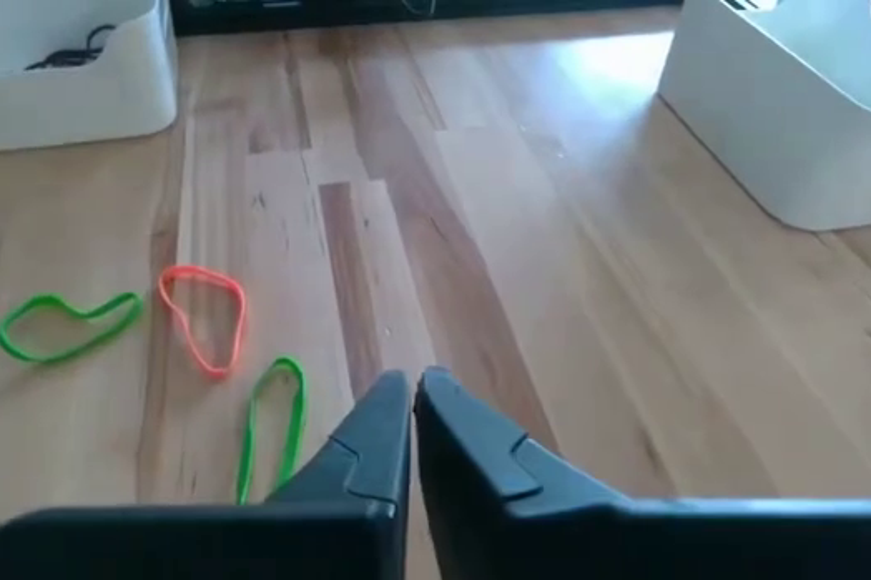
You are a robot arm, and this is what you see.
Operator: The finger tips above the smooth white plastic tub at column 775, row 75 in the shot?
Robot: No.
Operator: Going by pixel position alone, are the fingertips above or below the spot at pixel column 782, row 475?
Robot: Above.
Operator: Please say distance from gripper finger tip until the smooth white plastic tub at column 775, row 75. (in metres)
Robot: 0.340 metres.
